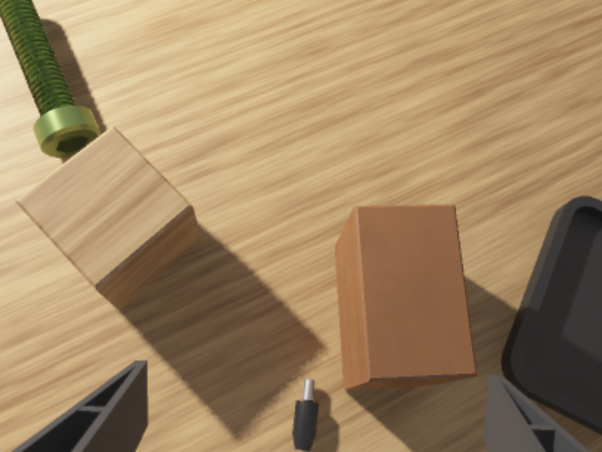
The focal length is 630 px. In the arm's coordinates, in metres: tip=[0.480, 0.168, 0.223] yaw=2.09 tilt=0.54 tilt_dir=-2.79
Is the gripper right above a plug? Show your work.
Plug: pixel (306, 418)
Spot straight below the gripper: (280, 412)
Gap right in the picture: about 0.011 m
Gap up in the picture: about -0.003 m
Picture right, in the arm's axes = (cos(yaw), sin(yaw)) = (cos(2.09), sin(2.09)) = (-0.496, 0.868)
Picture up, in the arm's axes = (-sin(yaw), cos(yaw)) = (-0.868, -0.496)
Move = gap right * picture right + gap up * picture up = 0.011 * (-0.496, 0.868) + (-0.003) * (-0.868, -0.496) = (-0.003, 0.011) m
New position = tip + move = (0.480, 0.168) + (-0.003, 0.011) = (0.477, 0.179) m
Distance to move = sqrt((-0.003)^2 + 0.011^2) = 0.011 m
Lined up (within 0.02 m)? 0.011 < 0.02, so yes
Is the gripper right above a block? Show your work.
Block: pixel (403, 297)
Spot straight below the gripper: (280, 412)
Gap right in the picture: about 0.045 m
Gap up in the picture: about 0.047 m
Picture right, in the arm's axes = (cos(yaw), sin(yaw)) = (cos(2.09), sin(2.09)) = (-0.496, 0.868)
Picture up, in the arm's axes = (-sin(yaw), cos(yaw)) = (-0.868, -0.496)
Move = gap right * picture right + gap up * picture up = 0.045 * (-0.496, 0.868) + 0.047 * (-0.868, -0.496) = (-0.063, 0.016) m
New position = tip + move = (0.480, 0.168) + (-0.063, 0.016) = (0.417, 0.184) m
Distance to move = sqrt((-0.063)^2 + 0.016^2) = 0.065 m
Lined up (within 0.02 m)? 0.065 >= 0.02, so no
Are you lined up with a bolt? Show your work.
Bolt: pixel (45, 77)
Spot straight below the gripper: (280, 412)
Gap right in the picture: about -0.136 m
Gap up in the picture: about 0.162 m
Picture right, in the arm's axes = (cos(yaw), sin(yaw)) = (cos(2.09), sin(2.09)) = (-0.496, 0.868)
Picture up, in the arm's axes = (-sin(yaw), cos(yaw)) = (-0.868, -0.496)
Move = gap right * picture right + gap up * picture up = -0.136 * (-0.496, 0.868) + 0.162 * (-0.868, -0.496) = (-0.073, -0.198) m
New position = tip + move = (0.480, 0.168) + (-0.073, -0.198) = (0.407, -0.030) m
Distance to move = sqrt((-0.073)^2 + (-0.198)^2) = 0.211 m
Lined up (within 0.02 m)? 0.211 >= 0.02, so no
